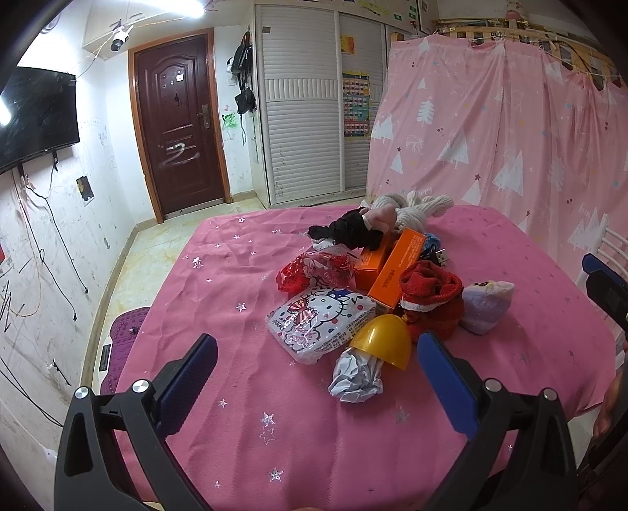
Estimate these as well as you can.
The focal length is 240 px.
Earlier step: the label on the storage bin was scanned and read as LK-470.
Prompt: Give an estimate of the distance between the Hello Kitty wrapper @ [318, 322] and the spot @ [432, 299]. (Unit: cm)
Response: 9.0cm

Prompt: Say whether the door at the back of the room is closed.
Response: Yes, the door is closed.

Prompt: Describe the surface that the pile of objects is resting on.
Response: The pile is resting on a flat surface covered with a pink cloth.

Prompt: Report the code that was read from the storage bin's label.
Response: It was LK-470.

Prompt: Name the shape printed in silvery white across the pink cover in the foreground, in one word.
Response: Stars

